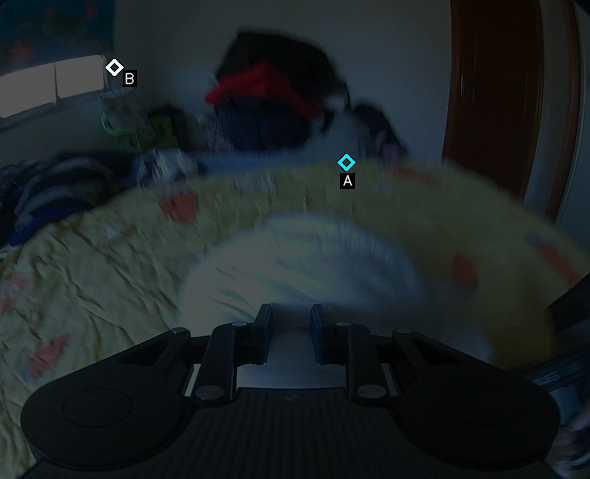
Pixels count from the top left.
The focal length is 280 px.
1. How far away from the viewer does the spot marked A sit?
approximately 0.724 metres
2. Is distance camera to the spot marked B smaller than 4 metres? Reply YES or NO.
YES
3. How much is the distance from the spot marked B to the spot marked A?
approximately 2.315 metres
